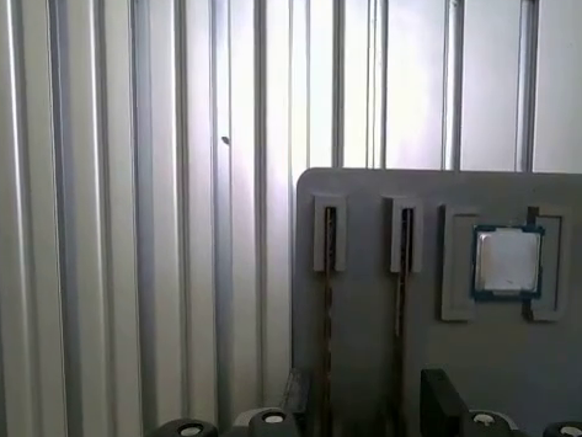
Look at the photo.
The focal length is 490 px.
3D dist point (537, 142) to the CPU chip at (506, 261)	0.067 meters.
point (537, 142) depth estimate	0.247 meters.
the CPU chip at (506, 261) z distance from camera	0.231 meters.
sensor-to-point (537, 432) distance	0.244 meters.
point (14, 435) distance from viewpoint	0.264 meters.
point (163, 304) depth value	0.258 meters.
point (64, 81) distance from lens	0.258 meters.
